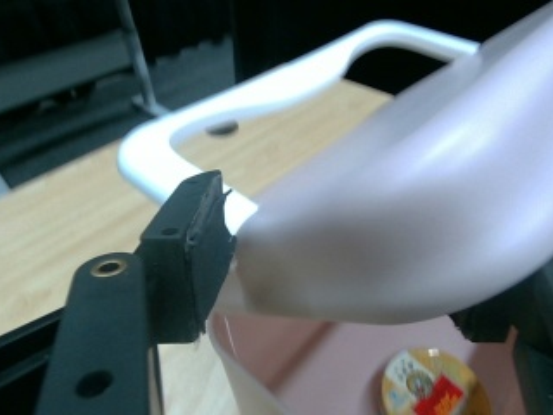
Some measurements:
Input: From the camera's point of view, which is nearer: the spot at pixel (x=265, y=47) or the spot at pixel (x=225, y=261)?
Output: the spot at pixel (x=225, y=261)
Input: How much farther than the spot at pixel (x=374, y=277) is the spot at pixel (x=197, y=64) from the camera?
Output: 223.7 centimetres
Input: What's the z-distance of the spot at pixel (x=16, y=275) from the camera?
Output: 36.7 centimetres
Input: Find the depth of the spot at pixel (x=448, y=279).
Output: 7.0 centimetres
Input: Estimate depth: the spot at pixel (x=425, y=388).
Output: 25.1 centimetres
